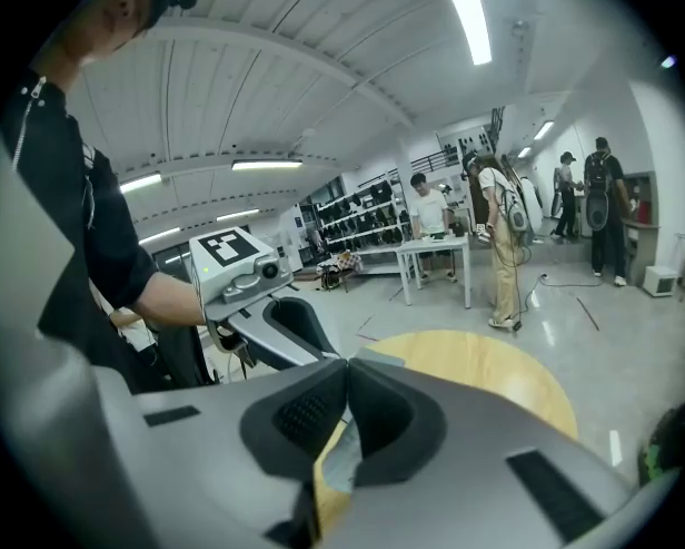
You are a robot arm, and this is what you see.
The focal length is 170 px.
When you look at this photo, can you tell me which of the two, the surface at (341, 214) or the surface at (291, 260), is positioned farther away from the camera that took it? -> the surface at (291, 260)
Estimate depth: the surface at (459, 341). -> 0.413 m
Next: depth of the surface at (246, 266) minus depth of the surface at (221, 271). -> 0.024 m
